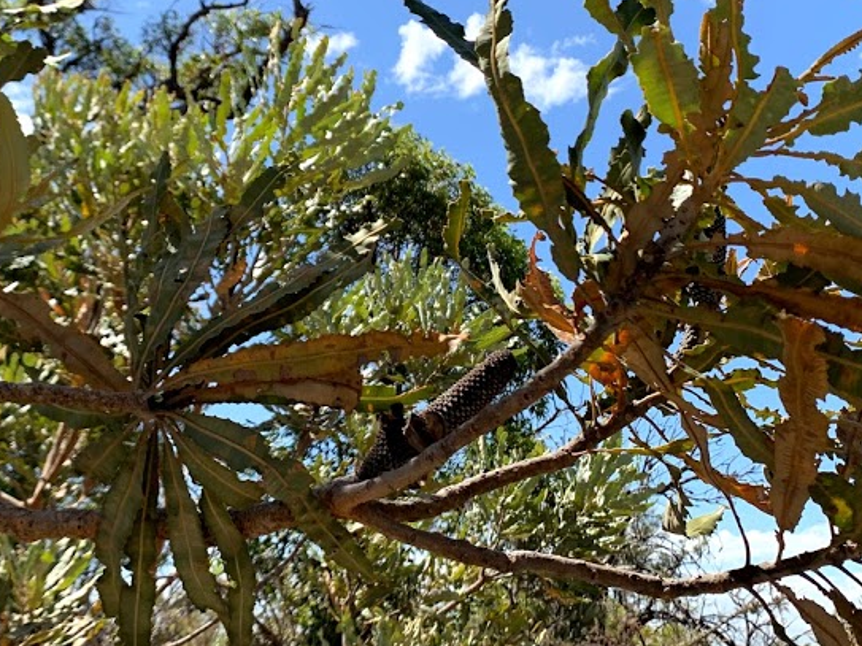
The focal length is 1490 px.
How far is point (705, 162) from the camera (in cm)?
79.4
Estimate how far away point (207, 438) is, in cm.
92.8
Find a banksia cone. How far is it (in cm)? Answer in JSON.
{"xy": [438, 415], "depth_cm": 91.6}
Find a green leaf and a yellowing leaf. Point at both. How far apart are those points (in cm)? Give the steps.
Green leaf: pixel (526, 137), depth ≈ 79.0 cm
Yellowing leaf: pixel (799, 419), depth ≈ 76.1 cm
Offset across the image ≈ 19.9 cm
Depth offset = 79.0 - 76.1 = 2.9 cm
Straight-line distance = sqrt(offset across the image^2 + depth offset^2) = sqrt(19.9^2 + 2.9^2) = 20.1 cm
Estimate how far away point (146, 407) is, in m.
0.933
